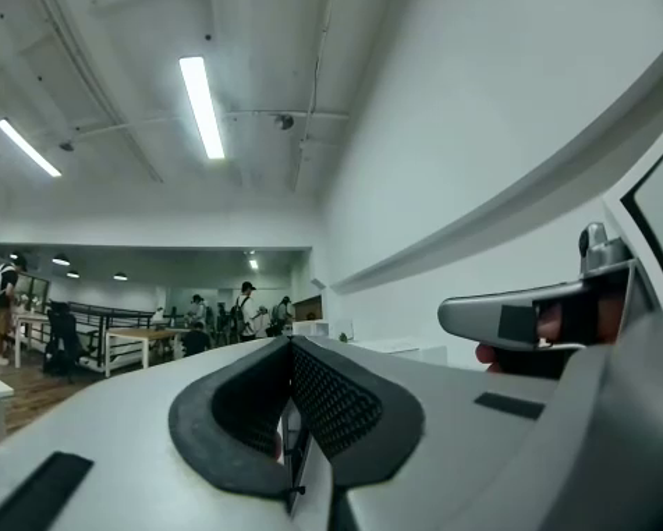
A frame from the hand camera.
[request] Which one's further back, the point at (426,337) or the point at (302,227)?
[reply] the point at (302,227)
[request] Range to the point at (421,95)? No need to be exact.
[reply] 1.0 metres
[request] Between the point at (426,337) and the point at (302,227), how far is it? No need to be exact.
[reply] 2.4 metres
[request] how much behind the point at (295,110) is the point at (124,181)
No need to be exact.
[reply] 0.7 metres
[request] Work out how far the point at (124,181) is from the point at (295,110). No need to be exact.
[reply] 3.4 metres
[request] Depth estimate for the point at (159,158), please. No need to be exact.
[reply] 2.2 metres
[request] Give the depth of the point at (119,180) relative to the camera. No need to be exact.
[reply] 2.4 metres
